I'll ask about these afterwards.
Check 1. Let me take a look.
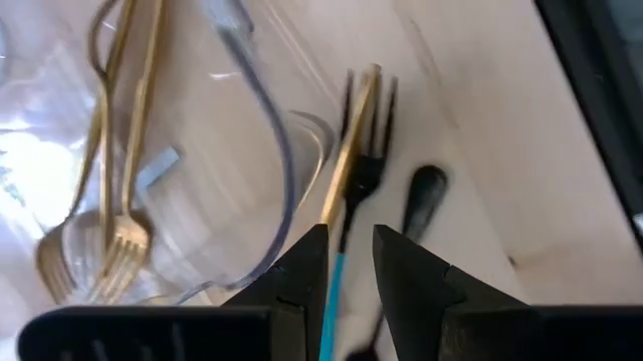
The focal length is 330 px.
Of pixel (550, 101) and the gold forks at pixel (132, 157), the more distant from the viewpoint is the gold forks at pixel (132, 157).
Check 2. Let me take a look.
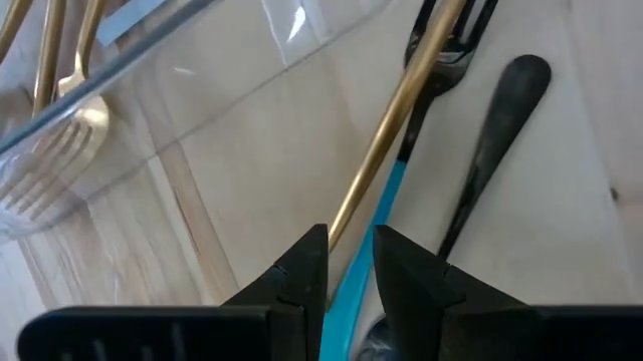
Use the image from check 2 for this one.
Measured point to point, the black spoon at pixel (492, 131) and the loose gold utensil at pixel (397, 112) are 0.042 m apart.
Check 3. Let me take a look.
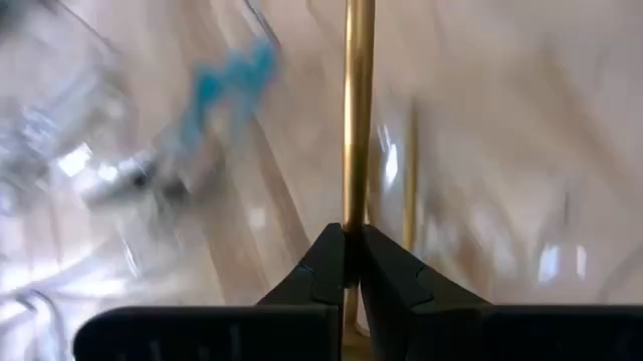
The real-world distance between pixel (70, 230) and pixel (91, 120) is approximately 0.135 m.
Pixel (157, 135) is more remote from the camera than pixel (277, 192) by 0.070 m.
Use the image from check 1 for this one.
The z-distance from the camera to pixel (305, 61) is 0.168 m.
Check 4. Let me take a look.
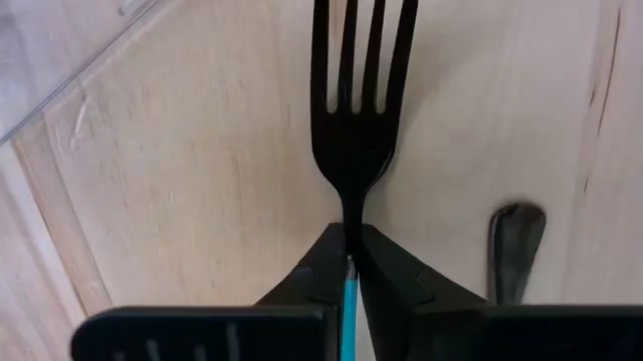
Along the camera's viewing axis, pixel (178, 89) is 0.093 m out.
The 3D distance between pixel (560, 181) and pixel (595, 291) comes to 0.048 m.
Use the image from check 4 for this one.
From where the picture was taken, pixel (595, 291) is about 0.117 m away.
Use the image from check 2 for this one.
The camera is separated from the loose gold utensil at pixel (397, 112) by 0.126 m.
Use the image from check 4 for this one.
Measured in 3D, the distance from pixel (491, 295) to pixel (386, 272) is 0.067 m.
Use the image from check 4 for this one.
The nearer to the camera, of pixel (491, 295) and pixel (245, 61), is pixel (245, 61).
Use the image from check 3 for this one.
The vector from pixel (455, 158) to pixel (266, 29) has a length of 0.230 m.
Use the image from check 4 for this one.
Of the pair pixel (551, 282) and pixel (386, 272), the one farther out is pixel (551, 282).
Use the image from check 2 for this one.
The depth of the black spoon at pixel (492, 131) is 0.133 m.
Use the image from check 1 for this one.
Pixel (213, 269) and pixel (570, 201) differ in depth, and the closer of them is pixel (570, 201).
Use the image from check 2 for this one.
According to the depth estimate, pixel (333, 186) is 0.147 m from the camera.
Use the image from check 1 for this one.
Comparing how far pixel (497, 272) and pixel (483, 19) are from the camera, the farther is pixel (497, 272).
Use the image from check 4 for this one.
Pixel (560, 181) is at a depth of 0.103 m.
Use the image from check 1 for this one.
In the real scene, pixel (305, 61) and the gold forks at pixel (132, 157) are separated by 0.126 m, point to point.
